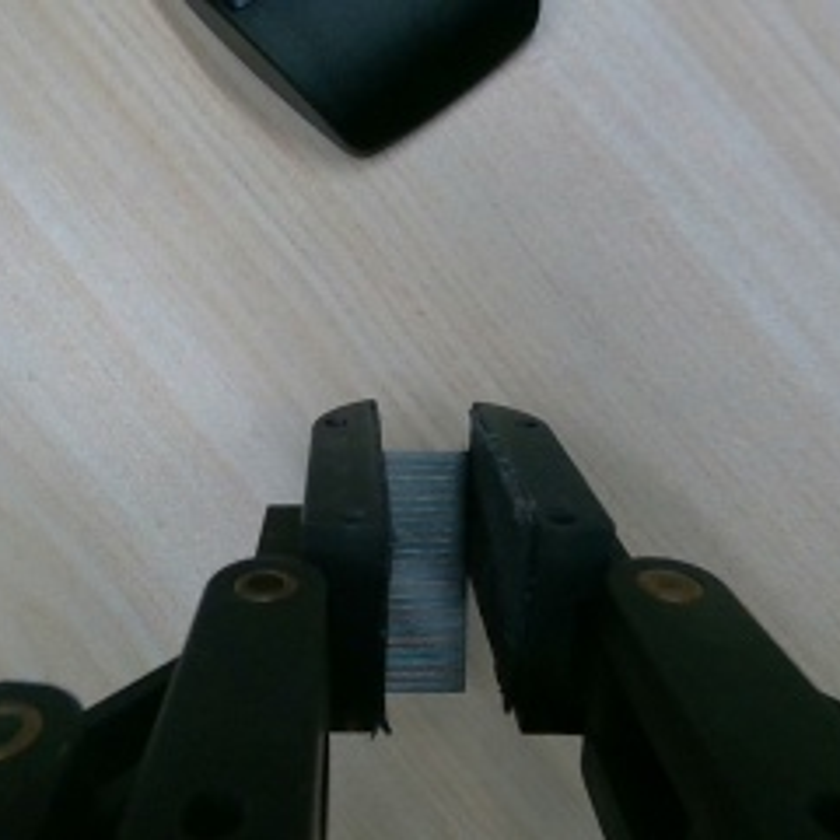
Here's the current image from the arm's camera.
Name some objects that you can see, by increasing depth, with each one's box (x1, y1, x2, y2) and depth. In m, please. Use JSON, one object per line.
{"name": "black plastic object", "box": [466, 402, 626, 732], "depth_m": 0.091}
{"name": "black plastic object", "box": [301, 402, 392, 732], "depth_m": 0.094}

